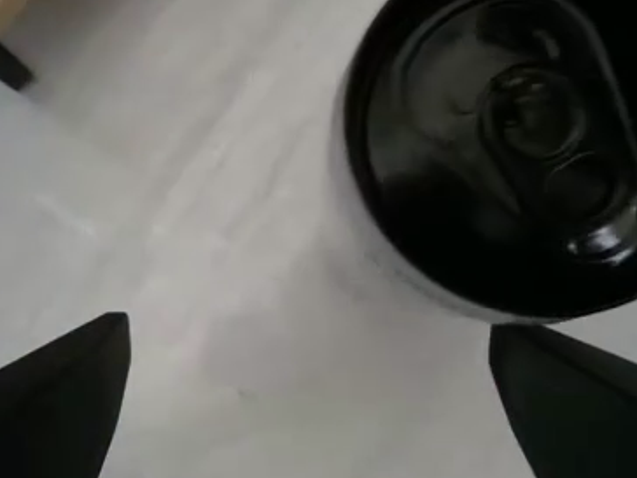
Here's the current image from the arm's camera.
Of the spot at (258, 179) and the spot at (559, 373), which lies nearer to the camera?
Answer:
The spot at (559, 373).
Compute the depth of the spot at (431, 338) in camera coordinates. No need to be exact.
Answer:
233 millimetres.
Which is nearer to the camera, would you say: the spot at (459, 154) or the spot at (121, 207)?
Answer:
The spot at (459, 154).
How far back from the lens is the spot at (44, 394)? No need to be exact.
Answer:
69 millimetres.
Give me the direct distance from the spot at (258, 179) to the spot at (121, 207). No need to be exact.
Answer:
59 millimetres.
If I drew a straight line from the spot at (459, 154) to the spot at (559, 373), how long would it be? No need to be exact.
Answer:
37 millimetres.
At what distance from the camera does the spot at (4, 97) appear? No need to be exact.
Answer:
236 millimetres.
